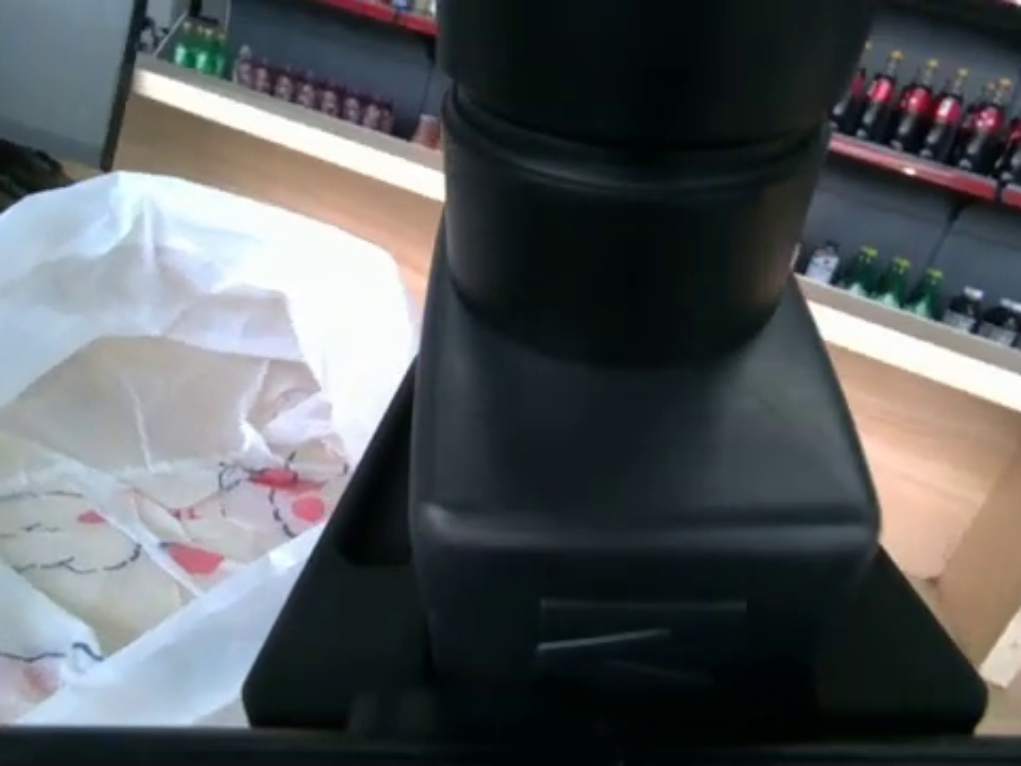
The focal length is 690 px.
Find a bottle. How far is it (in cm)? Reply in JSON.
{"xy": [915, 98], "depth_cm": 174.7}
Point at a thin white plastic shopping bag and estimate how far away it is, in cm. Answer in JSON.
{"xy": [122, 384], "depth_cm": 40.7}
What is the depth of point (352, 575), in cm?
7.3
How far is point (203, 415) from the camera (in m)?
0.42
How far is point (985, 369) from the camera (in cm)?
36.4
